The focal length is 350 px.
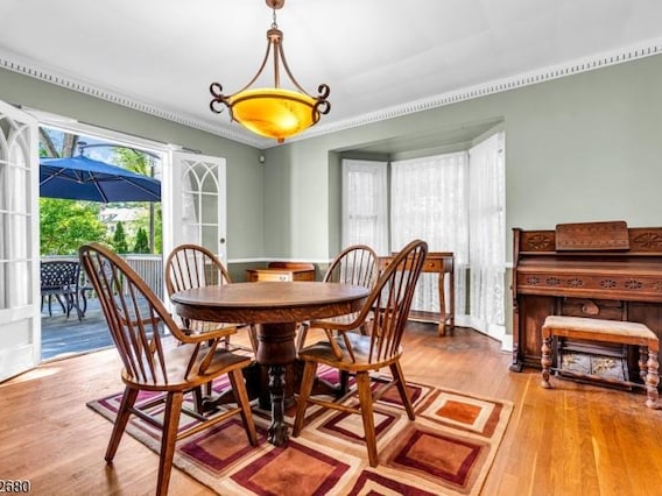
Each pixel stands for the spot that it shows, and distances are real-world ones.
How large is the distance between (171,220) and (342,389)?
9.23 feet

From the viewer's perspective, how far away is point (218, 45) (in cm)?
266

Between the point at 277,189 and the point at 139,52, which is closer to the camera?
the point at 139,52

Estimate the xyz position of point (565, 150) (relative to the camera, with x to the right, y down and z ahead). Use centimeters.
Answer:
(198, -82, 289)

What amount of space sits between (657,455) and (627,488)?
39cm

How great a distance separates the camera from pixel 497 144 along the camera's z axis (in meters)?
3.51

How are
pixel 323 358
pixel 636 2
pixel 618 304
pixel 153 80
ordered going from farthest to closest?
pixel 153 80, pixel 618 304, pixel 636 2, pixel 323 358

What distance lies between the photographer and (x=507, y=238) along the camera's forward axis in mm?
3238

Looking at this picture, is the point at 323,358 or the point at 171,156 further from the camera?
the point at 171,156

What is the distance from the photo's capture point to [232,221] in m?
4.68

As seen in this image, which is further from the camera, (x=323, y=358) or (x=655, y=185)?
(x=655, y=185)

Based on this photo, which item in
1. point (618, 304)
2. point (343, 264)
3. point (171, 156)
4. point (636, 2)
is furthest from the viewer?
point (343, 264)

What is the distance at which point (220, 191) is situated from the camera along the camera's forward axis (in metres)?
4.36

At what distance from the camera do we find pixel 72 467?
5.22ft

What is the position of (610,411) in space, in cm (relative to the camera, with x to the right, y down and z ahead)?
(165, 97, 202)

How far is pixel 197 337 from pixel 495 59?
120 inches

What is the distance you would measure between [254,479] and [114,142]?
3.57 m

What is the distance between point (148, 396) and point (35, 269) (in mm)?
1589

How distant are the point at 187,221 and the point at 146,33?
2037 millimetres

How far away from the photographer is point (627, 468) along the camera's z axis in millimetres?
1486

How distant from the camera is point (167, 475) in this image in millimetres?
1350

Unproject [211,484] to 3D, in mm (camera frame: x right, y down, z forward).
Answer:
(-487, 970, 1443)

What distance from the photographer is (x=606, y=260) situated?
2506 mm
